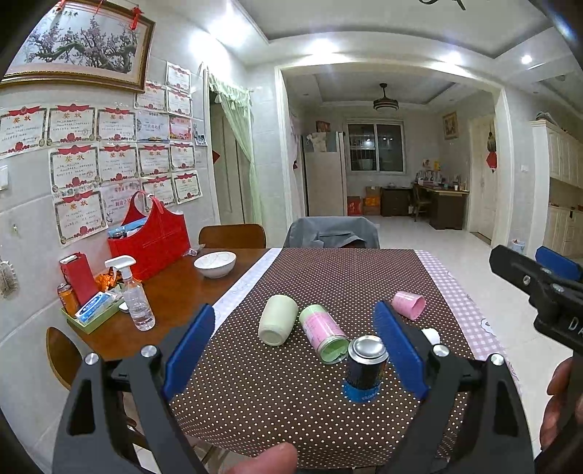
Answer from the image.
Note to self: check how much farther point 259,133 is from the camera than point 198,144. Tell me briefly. 95 cm farther.
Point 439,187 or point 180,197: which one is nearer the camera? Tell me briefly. The nearer one is point 180,197.
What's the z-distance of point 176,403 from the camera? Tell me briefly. 29 cm.
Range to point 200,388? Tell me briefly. I'd estimate 33 cm.
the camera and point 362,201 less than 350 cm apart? no
